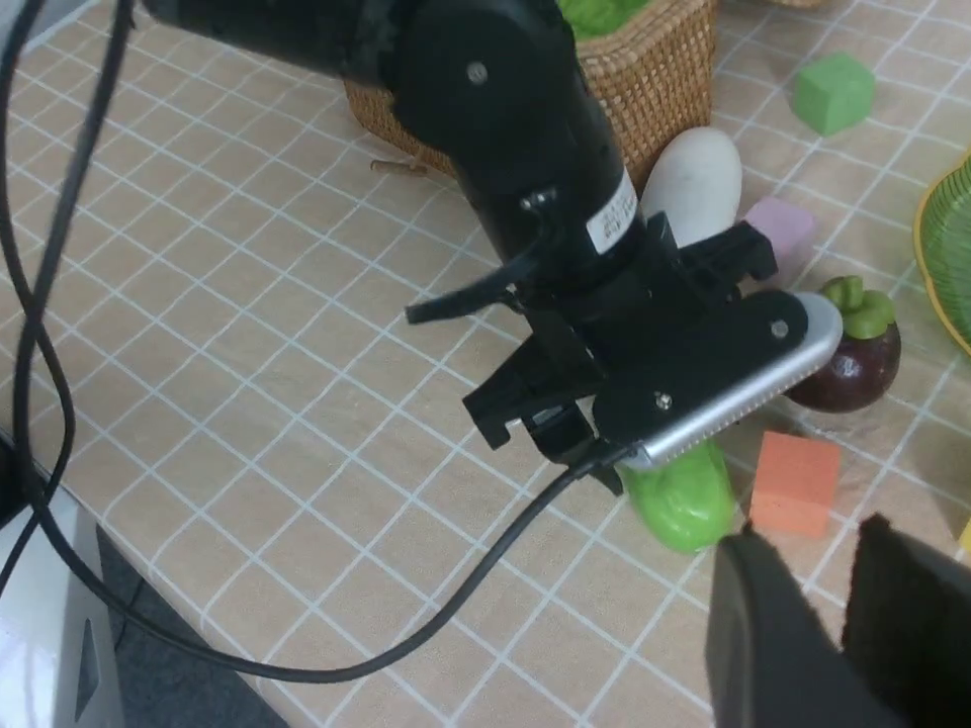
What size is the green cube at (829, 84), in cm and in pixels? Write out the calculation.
True size: about 5.0 cm
Edge pixels: (818, 58), (848, 128)
Apparent size = sqrt((848 - 818)^2 + (128 - 58)^2) = 76 px
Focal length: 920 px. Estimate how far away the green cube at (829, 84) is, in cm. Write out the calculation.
Distance from the camera = focal length * true size / apparent size = 920 * 5.0 / 76 = 60.5 cm
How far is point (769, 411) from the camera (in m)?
0.505
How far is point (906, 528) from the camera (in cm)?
45.3
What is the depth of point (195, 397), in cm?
59.1
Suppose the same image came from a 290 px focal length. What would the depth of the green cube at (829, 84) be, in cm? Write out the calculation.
Distance from the camera = focal length * true size / apparent size = 290 * 5.0 / 76 = 19.1 cm
